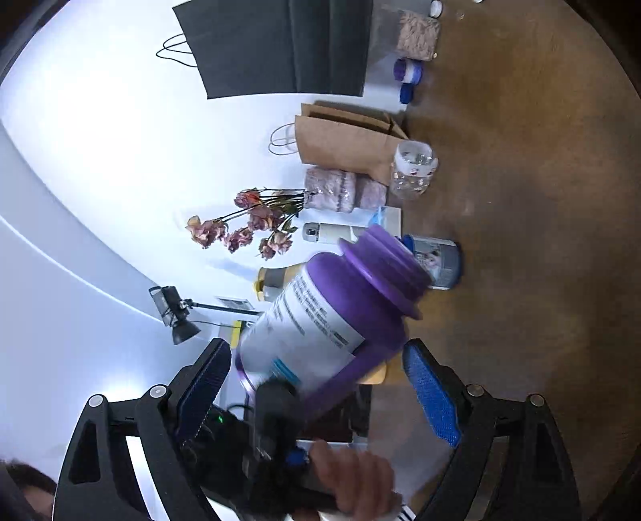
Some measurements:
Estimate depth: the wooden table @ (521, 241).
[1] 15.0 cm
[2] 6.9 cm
[1]

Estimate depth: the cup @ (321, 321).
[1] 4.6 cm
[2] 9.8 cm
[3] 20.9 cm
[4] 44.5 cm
[2]

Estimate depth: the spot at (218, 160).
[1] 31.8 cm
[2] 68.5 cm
[2]

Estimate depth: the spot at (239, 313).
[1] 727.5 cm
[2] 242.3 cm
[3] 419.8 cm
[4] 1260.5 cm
[2]

